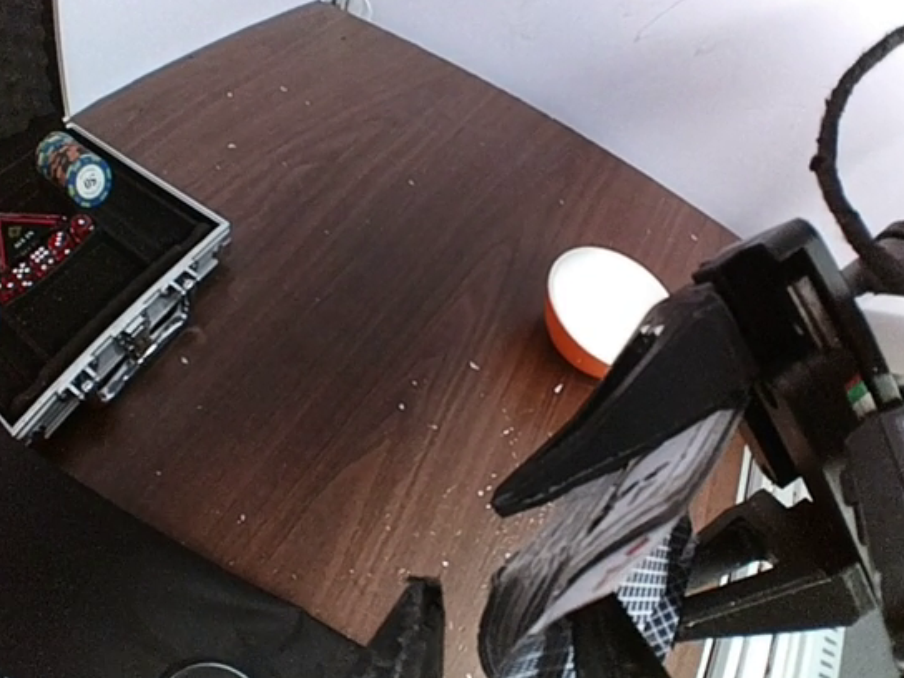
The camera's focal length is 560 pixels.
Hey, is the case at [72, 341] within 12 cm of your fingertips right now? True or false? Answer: false
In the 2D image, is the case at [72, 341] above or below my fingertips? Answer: above
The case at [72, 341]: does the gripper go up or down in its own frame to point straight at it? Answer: down
